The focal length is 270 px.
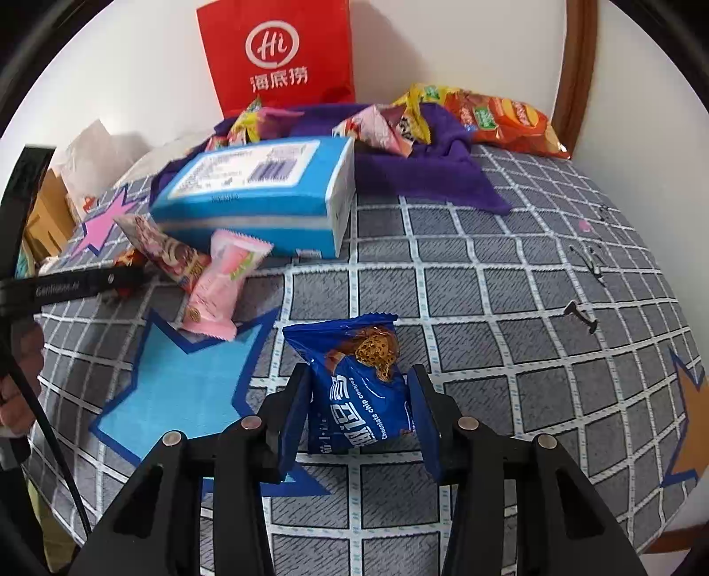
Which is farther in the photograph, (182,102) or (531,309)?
(182,102)

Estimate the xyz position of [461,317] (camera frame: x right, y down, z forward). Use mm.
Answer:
(60, 9, 155)

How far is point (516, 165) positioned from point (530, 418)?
308 mm

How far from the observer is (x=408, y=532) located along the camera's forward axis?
0.091 meters

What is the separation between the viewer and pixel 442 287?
16.8 centimetres

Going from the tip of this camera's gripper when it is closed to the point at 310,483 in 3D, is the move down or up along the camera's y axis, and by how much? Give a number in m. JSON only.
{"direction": "down", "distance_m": 0.048}

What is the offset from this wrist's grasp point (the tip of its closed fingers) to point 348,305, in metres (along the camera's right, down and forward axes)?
(-0.008, -0.034, 0.035)

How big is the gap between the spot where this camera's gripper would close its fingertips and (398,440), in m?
0.036

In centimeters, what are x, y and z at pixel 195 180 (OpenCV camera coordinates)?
(-12.8, -9.4, 16.8)

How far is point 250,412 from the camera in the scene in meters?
0.125

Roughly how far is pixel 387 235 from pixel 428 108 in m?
0.266

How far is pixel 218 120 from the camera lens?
0.437 meters

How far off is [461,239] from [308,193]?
118 millimetres

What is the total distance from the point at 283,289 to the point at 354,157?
0.126 m

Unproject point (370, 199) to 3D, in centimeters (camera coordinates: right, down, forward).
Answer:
(0.9, -9.0, 22.9)

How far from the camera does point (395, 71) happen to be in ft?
1.252

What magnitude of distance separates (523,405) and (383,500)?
0.284ft

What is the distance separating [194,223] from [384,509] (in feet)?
0.712

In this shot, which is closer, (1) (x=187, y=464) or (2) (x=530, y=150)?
(1) (x=187, y=464)

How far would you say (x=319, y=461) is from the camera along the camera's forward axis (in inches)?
4.36

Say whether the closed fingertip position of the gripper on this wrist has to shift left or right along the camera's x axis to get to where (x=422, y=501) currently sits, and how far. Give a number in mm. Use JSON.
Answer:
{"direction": "right", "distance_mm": 28}

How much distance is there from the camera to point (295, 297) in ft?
0.557

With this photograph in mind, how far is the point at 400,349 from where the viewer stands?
145 mm

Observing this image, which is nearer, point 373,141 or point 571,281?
point 571,281

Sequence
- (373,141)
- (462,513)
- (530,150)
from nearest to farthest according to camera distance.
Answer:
(462,513), (373,141), (530,150)

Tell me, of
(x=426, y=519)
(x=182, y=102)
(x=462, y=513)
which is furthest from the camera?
(x=182, y=102)

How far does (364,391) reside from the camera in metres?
0.099
